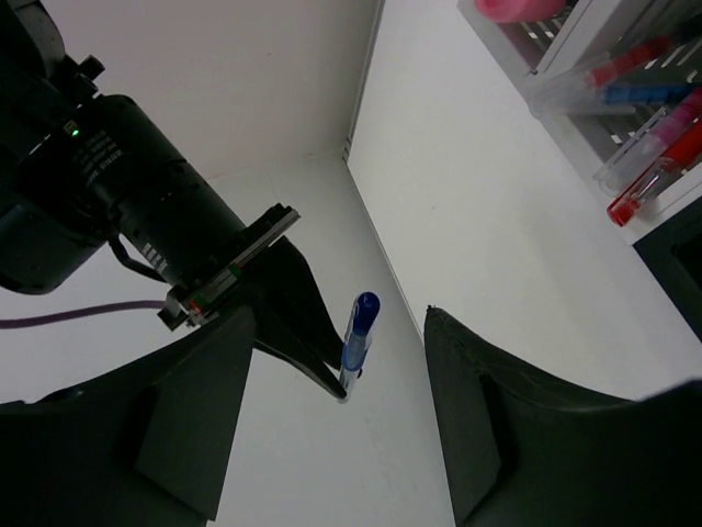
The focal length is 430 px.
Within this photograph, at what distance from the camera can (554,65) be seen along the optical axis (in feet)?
0.710

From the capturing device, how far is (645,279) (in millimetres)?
335

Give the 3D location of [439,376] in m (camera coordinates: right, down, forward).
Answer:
(0.024, 0.032, 0.122)

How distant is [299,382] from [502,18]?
0.629 m

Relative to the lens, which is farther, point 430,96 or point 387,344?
point 387,344

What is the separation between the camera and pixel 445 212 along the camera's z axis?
0.591 meters

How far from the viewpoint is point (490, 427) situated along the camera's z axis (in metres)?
0.075

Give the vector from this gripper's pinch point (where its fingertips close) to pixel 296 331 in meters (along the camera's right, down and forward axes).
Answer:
(-0.024, 0.016, 0.075)

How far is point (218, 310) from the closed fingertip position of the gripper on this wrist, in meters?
0.089

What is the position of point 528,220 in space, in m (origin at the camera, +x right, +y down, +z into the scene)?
(0.179, -0.045, 0.444)

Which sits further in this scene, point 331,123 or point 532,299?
point 331,123

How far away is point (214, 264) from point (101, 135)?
9.4 centimetres

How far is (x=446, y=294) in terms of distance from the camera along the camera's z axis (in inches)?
25.23

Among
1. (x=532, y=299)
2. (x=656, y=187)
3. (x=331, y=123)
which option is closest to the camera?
(x=656, y=187)

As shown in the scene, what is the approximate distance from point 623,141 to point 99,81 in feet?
2.357

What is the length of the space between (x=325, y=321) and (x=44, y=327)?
2.239 ft

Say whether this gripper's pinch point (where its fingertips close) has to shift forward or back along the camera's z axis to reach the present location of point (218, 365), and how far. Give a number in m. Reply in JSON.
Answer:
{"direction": "back", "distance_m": 0.036}

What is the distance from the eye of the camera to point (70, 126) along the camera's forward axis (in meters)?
0.223

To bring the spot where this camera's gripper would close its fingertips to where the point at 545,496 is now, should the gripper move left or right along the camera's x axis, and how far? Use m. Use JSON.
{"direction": "right", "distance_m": 0.034}

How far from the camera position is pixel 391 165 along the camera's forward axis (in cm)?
71.7

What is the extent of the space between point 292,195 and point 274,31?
0.318 metres

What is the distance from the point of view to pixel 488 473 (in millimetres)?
77

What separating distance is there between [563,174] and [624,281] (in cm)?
10.8

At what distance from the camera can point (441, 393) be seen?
4.68 inches

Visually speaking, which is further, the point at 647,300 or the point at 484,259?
the point at 484,259

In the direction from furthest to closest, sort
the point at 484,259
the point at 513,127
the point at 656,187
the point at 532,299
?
the point at 484,259 > the point at 532,299 > the point at 513,127 > the point at 656,187

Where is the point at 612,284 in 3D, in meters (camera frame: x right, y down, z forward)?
(0.221, 0.018, 0.365)
